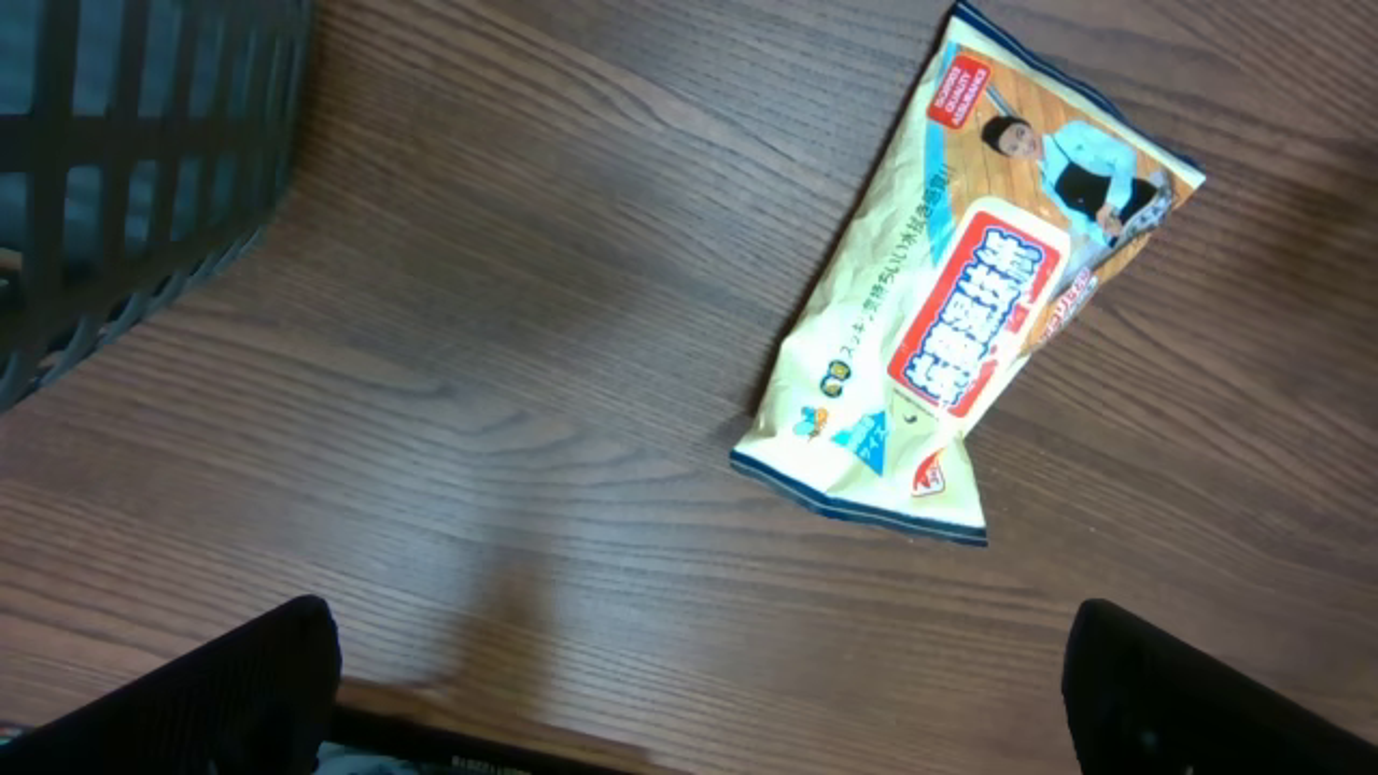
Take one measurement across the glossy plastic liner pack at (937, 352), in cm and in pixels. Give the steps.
Physical size: about 22.8 cm
Endpoints: (845, 520), (1085, 84)
Size in the image = sqrt((1085 - 845)^2 + (520 - 84)^2) = 498 px
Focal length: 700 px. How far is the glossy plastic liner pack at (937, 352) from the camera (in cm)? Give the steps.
Depth = focal length * physical size / size in the image = 700 * 22.8 / 498 = 32.0 cm
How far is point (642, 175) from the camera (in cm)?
31.3
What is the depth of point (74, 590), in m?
0.343
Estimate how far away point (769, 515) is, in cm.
37.9
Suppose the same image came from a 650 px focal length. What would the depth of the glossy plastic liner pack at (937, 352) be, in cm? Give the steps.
Depth = focal length * physical size / size in the image = 650 * 22.8 / 498 = 29.8 cm
